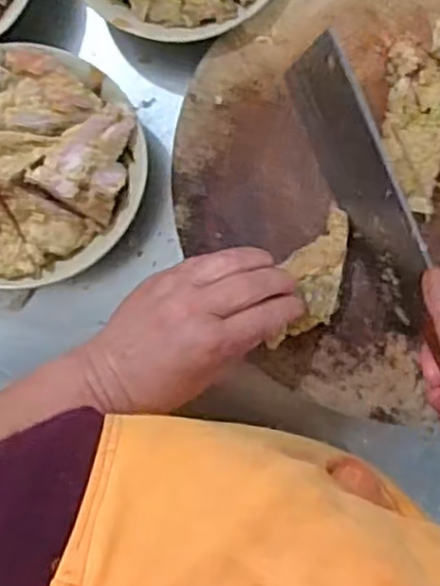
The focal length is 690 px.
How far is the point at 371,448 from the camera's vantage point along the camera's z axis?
529 millimetres

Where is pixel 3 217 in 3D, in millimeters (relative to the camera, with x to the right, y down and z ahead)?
(-134, -51, 464)

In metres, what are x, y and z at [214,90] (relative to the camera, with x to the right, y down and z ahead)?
(-0.003, -0.144, 0.484)

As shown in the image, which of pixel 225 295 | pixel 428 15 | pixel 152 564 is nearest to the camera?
pixel 152 564

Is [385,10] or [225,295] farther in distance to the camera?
[385,10]

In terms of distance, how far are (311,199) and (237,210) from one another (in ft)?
0.172

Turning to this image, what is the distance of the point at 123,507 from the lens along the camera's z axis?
0.252 meters

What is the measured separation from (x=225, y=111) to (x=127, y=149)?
0.072 metres

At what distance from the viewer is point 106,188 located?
18.16 inches

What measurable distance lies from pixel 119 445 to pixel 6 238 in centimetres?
23.2

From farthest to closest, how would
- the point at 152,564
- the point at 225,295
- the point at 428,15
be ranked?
the point at 428,15
the point at 225,295
the point at 152,564

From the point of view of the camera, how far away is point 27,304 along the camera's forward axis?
1.760 ft

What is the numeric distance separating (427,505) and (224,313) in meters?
0.248

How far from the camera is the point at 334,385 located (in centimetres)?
48.8

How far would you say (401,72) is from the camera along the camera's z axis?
0.469 metres

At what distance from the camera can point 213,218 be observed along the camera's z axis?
0.485m

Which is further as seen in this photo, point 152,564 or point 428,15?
point 428,15

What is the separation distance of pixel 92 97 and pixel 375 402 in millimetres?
283

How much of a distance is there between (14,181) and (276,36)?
0.202 meters

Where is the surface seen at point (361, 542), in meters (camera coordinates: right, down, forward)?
(0.052, 0.088, 0.254)

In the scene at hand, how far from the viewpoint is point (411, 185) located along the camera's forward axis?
0.468 metres

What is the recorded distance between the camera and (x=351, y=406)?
0.489 meters
